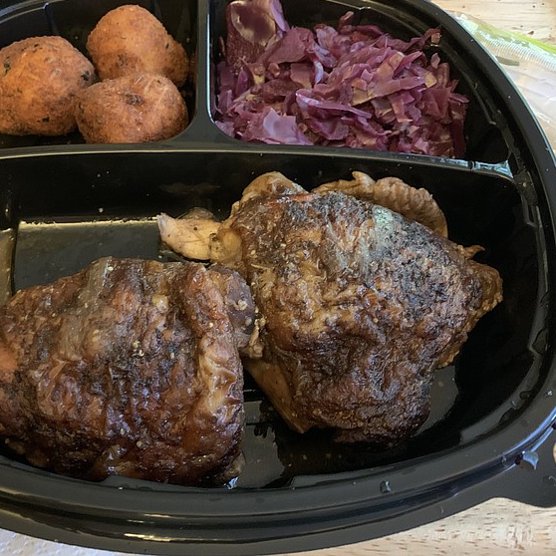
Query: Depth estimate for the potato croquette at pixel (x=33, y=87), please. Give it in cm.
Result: Around 29.3 centimeters.
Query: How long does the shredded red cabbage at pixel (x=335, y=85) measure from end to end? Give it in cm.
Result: Around 9.5 centimeters.
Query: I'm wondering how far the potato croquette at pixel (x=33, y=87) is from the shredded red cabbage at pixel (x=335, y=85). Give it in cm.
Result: Around 11.4 centimeters.
